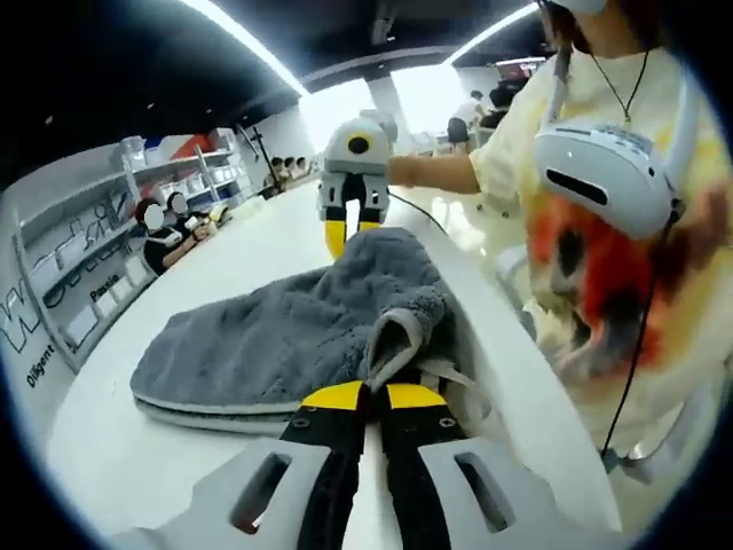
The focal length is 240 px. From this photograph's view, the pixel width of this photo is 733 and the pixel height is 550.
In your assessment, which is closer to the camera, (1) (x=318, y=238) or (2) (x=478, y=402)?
(2) (x=478, y=402)

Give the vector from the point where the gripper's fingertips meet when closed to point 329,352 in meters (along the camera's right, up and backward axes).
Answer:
(-0.024, 0.001, -0.027)

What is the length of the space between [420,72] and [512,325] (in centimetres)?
654.6

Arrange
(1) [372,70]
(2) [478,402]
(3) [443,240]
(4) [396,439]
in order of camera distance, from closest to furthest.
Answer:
(4) [396,439]
(2) [478,402]
(3) [443,240]
(1) [372,70]

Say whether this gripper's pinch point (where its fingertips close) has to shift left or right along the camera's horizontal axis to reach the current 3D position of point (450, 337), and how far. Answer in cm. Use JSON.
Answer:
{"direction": "right", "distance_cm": 5.9}

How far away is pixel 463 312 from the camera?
185mm

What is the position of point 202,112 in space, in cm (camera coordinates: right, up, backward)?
(-300.7, 289.5, -280.0)

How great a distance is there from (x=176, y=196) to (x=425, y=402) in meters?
2.55

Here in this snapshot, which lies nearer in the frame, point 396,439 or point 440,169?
point 396,439

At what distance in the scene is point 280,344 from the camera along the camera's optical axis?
0.578 feet

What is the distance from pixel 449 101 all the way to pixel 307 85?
3.40 metres

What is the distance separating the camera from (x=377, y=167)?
27.4 centimetres

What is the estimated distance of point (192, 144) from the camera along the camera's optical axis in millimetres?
3177

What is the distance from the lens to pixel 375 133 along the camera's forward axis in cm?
23.8

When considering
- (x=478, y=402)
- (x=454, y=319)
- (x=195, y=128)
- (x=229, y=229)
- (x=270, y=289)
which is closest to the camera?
(x=478, y=402)

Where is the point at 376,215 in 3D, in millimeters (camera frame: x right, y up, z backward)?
(6, 64, -256)

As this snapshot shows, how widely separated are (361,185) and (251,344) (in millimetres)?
218

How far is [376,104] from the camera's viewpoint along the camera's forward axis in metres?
4.76

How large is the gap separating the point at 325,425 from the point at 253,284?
34.3cm

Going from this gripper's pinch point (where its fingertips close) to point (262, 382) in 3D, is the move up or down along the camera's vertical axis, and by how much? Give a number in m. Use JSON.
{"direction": "down", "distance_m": 0.025}

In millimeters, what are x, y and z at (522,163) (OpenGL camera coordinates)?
(214, 158, -267)

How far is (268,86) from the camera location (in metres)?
3.37

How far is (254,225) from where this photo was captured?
0.91 m

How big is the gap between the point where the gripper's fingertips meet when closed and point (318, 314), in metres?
0.08

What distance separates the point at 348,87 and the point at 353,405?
6.33 meters

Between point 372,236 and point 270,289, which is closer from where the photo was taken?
point 372,236

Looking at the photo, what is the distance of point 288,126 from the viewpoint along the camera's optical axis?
191.42 inches
